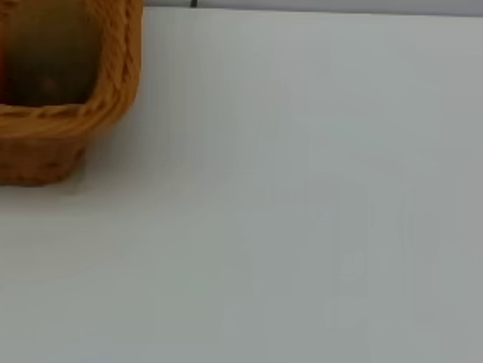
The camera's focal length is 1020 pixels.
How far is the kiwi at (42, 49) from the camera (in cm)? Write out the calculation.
Physical span ≈ 5.3 cm
Endpoints: (5, 49), (101, 49)
Apparent span = 101 - 5 = 96 px
Distance from the camera = focal length × physical span / apparent span = 1020 × 5.3 / 96 = 56.3 cm
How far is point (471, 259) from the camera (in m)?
0.53
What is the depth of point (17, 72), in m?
0.55
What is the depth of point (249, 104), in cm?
61.3
